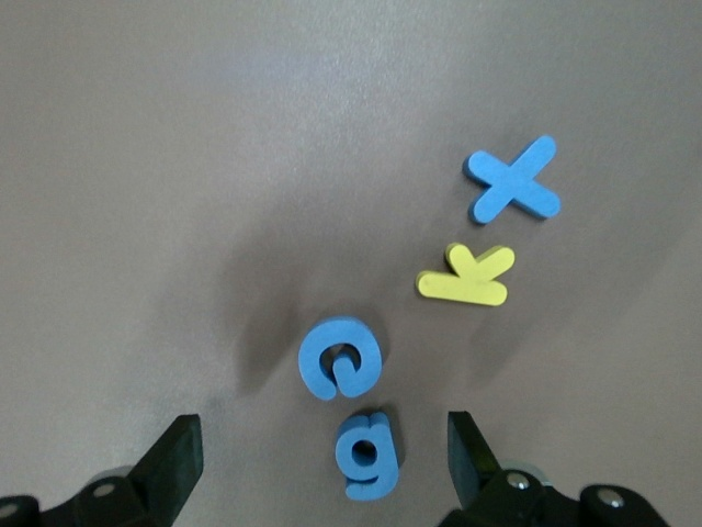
<question>If this photo were printed across a two-page spread, which page would the blue plus be on, right or left?</question>
<answer>Right.</answer>
<question>If a tag for the gripper must sit beside it facing the blue plus, should it go on the gripper's right or left side?</question>
<answer>Right.</answer>
